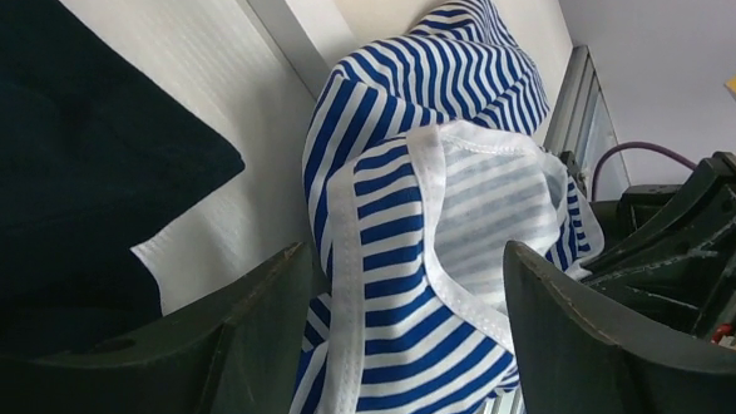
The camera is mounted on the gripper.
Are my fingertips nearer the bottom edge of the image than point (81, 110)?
yes
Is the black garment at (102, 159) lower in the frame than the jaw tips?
no
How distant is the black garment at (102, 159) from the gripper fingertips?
8.9 cm
